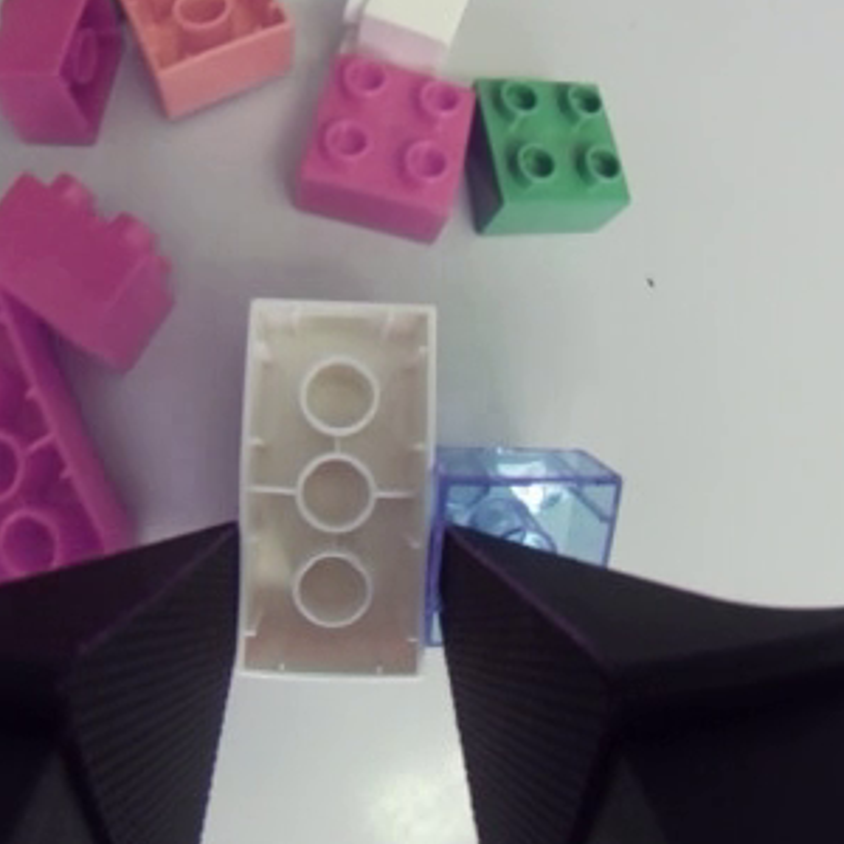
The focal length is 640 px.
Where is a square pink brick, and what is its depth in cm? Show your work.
Pixel: (395, 116)
Endpoints: (314, 128), (463, 169)
Span in pixels = √((463 − 314)² + (169 − 128)²) = 155 px
Real span ≈ 3.1 cm
Depth = focal length × real span ÷ span in pixels = 640 × 3.1 ÷ 155 = 12.8 cm
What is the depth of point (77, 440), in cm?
11.3
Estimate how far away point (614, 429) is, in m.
0.138
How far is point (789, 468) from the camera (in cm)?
14.2
